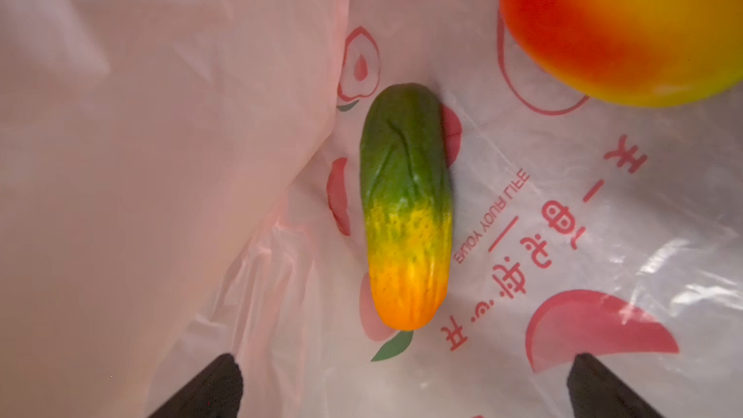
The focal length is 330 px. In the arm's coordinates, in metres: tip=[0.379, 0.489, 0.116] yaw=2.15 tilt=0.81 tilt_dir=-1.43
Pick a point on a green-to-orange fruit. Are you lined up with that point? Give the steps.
Green-to-orange fruit: at (406, 206)
Spot straight below the gripper: (537, 269)
Offset right in the picture ≈ -0.052 m
Offset up in the picture ≈ 0.029 m
Picture right, in the arm's axes = (cos(yaw), sin(yaw)) = (cos(2.15), sin(2.15)) = (-0.547, 0.837)
Picture up, in the arm's axes = (-sin(yaw), cos(yaw)) = (-0.837, -0.547)
Move = offset right × picture right + offset up × picture up = -0.052 × (-0.547, 0.837) + 0.029 × (-0.837, -0.547) = (0.004, -0.059) m
Goal = tip + move = (0.379, 0.489) + (0.004, -0.059) = (0.383, 0.430) m
Distance to move = √(0.004² + (-0.059)²) = 0.059 m
Lined up (within 0.02 m)? 0.059 ≥ 0.02, so no
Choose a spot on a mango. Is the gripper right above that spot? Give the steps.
Mango: at (644, 5)
Spot straight below the gripper: (537, 269)
Offset right in the picture ≈ 0.037 m
Offset up in the picture ≈ 0.102 m
Picture right, in the arm's axes = (cos(yaw), sin(yaw)) = (cos(2.15), sin(2.15)) = (-0.547, 0.837)
Picture up, in the arm's axes = (-sin(yaw), cos(yaw)) = (-0.837, -0.547)
Move = offset right × picture right + offset up × picture up = 0.037 × (-0.547, 0.837) + 0.102 × (-0.837, -0.547) = (-0.106, -0.025) m
Goal = tip + move = (0.379, 0.489) + (-0.106, -0.025) = (0.273, 0.464) m
Distance to move = √((-0.106)² + (-0.025)²) = 0.109 m
Lined up (within 0.02 m)? 0.109 ≥ 0.02, so no
